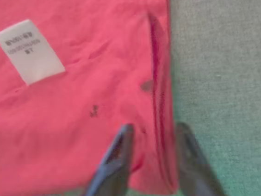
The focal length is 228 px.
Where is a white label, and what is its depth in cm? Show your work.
Pixel: (29, 51)
Endpoints: (12, 25), (45, 77)
Span in pixels = √((45 - 12)² + (77 - 25)²) = 62 px
True span ≈ 3.2 cm
Distance from the camera = focal length · true span / span in pixels = 228 · 3.2 / 62 = 11.8 cm
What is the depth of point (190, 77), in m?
0.136
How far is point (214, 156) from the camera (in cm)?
12.4
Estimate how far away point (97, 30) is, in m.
0.146
